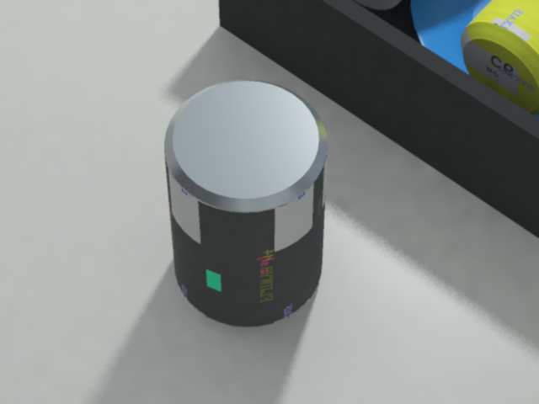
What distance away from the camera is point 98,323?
84.7cm

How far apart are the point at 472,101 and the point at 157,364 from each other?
0.654 ft

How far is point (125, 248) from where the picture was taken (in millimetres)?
871

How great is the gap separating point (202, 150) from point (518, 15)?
0.19 metres

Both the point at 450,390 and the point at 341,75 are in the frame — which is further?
the point at 341,75

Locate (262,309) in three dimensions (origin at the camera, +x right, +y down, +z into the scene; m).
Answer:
(-0.003, 0.052, 0.827)

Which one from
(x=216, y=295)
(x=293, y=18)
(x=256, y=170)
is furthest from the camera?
(x=293, y=18)

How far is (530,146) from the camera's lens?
826 mm

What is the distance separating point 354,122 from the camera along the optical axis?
91.6 centimetres

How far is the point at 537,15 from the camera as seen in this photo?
85.0 centimetres

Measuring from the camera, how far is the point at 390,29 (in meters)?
0.85

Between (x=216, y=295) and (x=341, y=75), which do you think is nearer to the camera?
(x=216, y=295)

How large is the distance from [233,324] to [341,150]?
12.3cm

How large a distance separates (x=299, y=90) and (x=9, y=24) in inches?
6.58

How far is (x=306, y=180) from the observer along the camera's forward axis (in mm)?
763

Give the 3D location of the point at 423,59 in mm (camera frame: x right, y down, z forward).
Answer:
(76, -70, 844)

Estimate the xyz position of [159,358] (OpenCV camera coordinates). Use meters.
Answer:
(-0.053, 0.076, 0.835)

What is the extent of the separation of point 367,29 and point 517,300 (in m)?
0.15

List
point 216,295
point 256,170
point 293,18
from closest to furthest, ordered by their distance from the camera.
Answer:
point 256,170
point 216,295
point 293,18

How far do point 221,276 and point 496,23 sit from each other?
0.19 metres

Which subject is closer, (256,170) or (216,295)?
(256,170)

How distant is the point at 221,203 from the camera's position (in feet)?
2.48

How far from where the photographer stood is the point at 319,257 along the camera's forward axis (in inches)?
32.79
